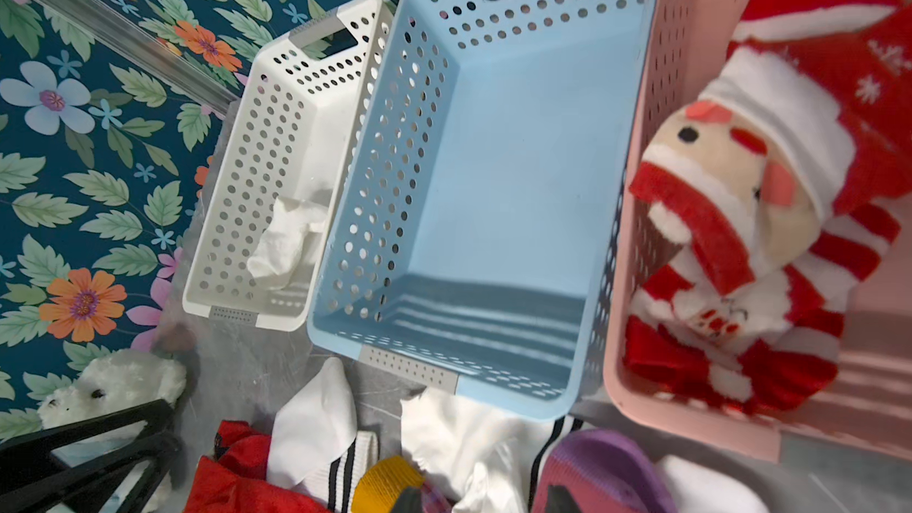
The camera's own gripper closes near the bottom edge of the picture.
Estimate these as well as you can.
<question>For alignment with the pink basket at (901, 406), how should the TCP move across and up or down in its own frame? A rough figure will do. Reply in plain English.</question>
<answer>To line the gripper up with the pink basket at (901, 406) in its own frame, it should move 20 centimeters right and 4 centimeters down.</answer>
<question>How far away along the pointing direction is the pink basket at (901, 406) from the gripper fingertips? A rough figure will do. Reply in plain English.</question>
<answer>The gripper's remaining advance to be level with the pink basket is 7 centimeters.</answer>
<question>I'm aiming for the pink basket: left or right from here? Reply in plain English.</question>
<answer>The lateral correction needed for the pink basket is to the right.</answer>
